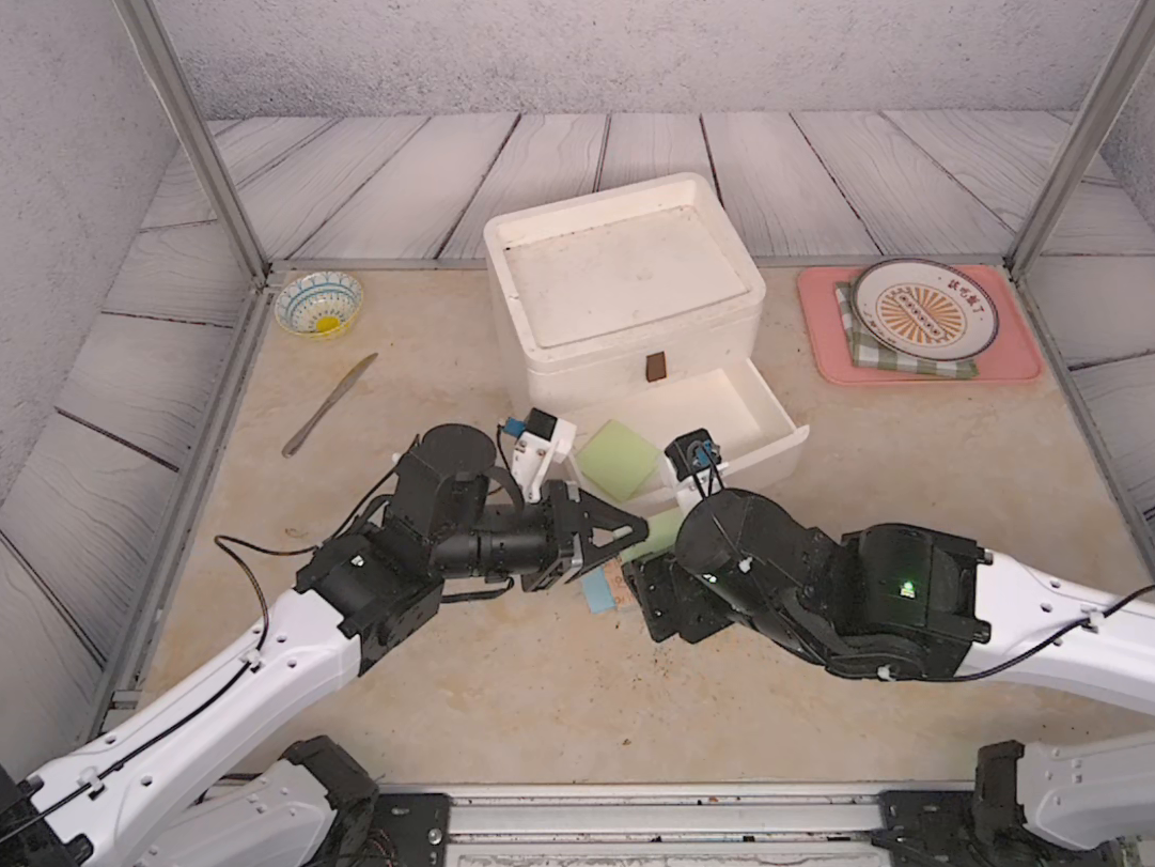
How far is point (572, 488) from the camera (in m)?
0.661
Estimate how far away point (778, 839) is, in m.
0.757
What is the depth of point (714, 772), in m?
0.786
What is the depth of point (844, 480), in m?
1.012
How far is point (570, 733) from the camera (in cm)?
81.0
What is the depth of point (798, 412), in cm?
106.9
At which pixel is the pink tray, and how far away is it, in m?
(1013, 355), 1.112 m
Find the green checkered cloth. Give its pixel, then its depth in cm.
(865, 352), 110.4 cm
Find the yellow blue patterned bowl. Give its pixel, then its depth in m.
(316, 305), 1.170 m
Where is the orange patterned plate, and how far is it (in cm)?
(931, 309), 116.0 cm
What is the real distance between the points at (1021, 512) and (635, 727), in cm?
53.1
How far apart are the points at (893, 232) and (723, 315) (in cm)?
53.0
